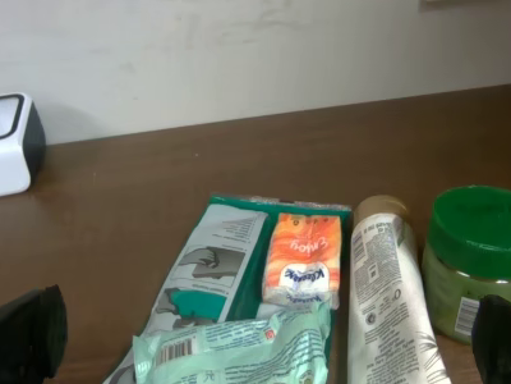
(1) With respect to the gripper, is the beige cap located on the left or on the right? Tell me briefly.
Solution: Right, I think.
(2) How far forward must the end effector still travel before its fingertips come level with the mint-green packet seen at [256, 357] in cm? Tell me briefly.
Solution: 9.6 centimeters.
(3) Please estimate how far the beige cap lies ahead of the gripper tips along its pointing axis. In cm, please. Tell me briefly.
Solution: Close to 21.7 centimeters.
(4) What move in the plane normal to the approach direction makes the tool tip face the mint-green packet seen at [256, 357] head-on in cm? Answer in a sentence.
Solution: Move 0.2 centimeters to the left and 12.5 centimeters down to align with the mint-green packet seen at [256, 357].
